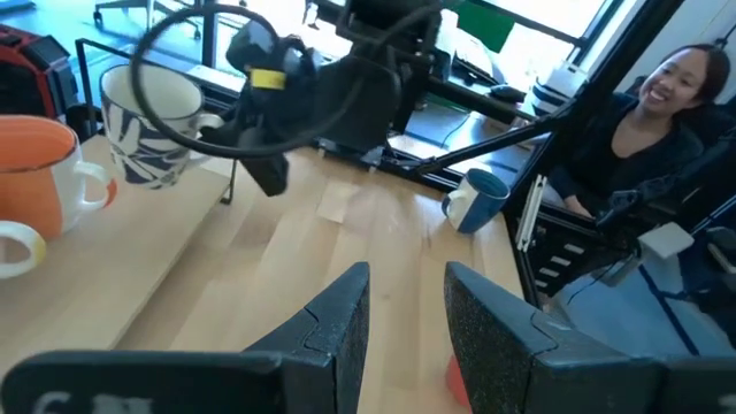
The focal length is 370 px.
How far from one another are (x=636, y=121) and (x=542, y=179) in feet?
3.009

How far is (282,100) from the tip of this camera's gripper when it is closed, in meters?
0.253

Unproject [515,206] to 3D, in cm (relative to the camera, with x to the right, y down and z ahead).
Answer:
(30.2, -0.9, 77.9)

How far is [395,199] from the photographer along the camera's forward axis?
2.343 ft

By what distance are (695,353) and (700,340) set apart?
0.140 m

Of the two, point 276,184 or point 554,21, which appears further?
point 554,21

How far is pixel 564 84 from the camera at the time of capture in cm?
300.1

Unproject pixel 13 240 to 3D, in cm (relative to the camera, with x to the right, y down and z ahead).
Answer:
(-30.6, 2.6, 31.5)

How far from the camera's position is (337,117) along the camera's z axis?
0.267 m

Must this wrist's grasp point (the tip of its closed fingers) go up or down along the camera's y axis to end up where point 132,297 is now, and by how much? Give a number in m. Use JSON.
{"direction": "down", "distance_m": 0.068}

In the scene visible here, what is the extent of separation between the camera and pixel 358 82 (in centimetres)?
26.3

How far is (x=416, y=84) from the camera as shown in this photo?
1156 millimetres

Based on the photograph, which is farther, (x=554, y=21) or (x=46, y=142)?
(x=554, y=21)

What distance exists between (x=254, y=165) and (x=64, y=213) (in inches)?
9.08

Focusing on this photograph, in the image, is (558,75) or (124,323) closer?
(124,323)

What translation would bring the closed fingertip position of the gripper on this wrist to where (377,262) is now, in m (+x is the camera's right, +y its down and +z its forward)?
(0.000, 0.061, 0.469)

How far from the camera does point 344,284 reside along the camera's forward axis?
8.8 cm

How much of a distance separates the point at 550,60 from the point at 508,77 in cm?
245.1

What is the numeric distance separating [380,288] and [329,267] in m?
0.080

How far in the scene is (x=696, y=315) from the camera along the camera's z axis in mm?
2262

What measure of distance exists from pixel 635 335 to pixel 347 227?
207.6 cm

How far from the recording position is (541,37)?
126.04 inches

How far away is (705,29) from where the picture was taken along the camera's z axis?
2.394 meters

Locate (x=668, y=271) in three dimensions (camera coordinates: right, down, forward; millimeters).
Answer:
(2038, 419, 2525)

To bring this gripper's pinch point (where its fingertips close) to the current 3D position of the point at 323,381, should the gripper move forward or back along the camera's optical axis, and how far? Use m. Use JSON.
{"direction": "back", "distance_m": 0.058}

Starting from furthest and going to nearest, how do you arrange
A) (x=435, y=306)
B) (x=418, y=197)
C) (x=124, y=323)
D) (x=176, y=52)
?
(x=176, y=52), (x=418, y=197), (x=435, y=306), (x=124, y=323)

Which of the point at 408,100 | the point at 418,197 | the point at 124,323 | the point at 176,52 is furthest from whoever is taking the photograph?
the point at 176,52
